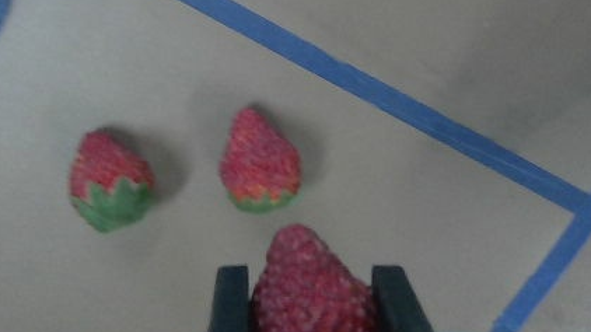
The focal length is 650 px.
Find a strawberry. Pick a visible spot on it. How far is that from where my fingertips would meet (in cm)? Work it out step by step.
Where the fingertips would meet: pixel (310, 308), depth ≈ 16.0 cm
Strawberry: pixel (310, 308), depth ≈ 13.7 cm
Ahead = object depth − fingertip depth = 13.7 − 16.0 = -2.3 cm
Right of the fingertips ≈ -0.2 cm
Down from the fingertips ≈ -0.8 cm
Total distance = √(ahead² + right² + down²) = √((-2.3)² + (-0.2)² + (-0.8)²) = 2.4 cm
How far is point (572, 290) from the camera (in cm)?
26.6
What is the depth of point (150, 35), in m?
0.252
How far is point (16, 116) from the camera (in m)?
0.263
